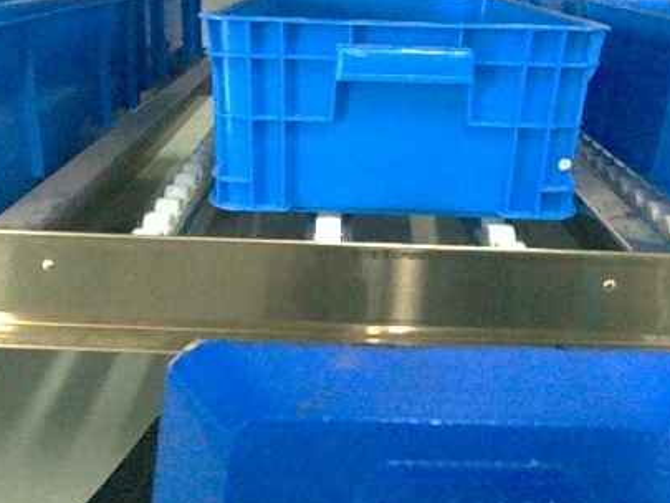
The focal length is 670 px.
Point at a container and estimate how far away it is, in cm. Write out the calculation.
Pixel: (430, 103)
Edges: (213, 97), (580, 107)
Size in pixels = sqrt((580 - 213)^2 + (107 - 97)^2) = 367 px
Actual size: about 29.6 cm
Distance from the camera = focal length * actual size / size in pixels = 670 * 29.6 / 367 = 54.0 cm
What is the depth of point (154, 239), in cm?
48.3
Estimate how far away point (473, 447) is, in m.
0.07
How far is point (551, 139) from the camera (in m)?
0.55
